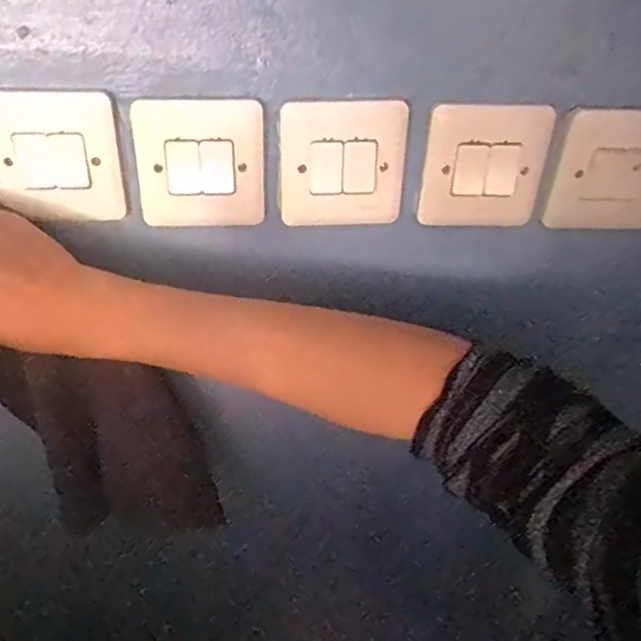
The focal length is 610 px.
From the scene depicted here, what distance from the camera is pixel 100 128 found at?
1.211 feet

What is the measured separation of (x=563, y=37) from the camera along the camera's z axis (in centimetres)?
40.3

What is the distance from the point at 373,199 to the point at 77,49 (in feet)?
0.651

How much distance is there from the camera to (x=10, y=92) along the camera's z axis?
35.6 cm

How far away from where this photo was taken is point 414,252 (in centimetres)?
44.1

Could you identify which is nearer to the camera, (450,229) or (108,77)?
(108,77)

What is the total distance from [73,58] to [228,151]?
102 millimetres

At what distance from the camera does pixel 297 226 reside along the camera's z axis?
0.414 metres

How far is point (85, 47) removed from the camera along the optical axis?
35.5 cm

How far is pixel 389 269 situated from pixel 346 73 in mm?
134

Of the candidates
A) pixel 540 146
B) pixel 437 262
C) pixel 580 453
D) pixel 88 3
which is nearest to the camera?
pixel 580 453

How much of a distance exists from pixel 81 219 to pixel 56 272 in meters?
0.056

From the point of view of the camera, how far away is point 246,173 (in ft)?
1.276

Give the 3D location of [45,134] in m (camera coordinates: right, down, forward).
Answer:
(-0.166, -0.112, 0.367)

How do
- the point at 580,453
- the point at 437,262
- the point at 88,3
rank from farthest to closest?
the point at 437,262
the point at 88,3
the point at 580,453

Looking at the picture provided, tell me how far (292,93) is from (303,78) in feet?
0.036

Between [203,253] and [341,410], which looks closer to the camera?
[341,410]

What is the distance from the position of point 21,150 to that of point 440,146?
259mm

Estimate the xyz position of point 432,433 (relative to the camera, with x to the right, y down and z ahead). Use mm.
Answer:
(63, 64, 348)

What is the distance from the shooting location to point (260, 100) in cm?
37.6

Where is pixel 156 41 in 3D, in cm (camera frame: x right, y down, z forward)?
(-9.6, -16.3, 35.9)

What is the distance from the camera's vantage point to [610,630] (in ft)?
0.984
